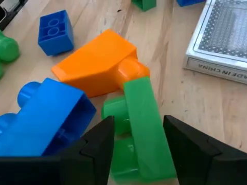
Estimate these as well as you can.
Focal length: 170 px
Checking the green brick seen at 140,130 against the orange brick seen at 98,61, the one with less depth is the green brick.
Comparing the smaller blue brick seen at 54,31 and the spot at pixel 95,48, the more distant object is the smaller blue brick seen at 54,31.
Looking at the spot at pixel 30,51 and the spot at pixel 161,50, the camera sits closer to the spot at pixel 161,50.
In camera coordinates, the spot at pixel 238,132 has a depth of 112 mm.
